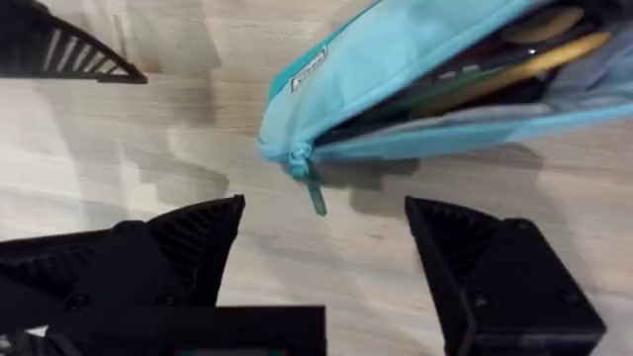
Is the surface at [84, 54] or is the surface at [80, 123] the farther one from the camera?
The surface at [80, 123].
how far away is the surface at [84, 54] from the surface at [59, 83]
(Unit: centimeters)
18.2 centimeters.
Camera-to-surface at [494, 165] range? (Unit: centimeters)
26.2 centimeters.
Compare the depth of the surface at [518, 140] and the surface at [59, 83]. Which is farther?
The surface at [59, 83].
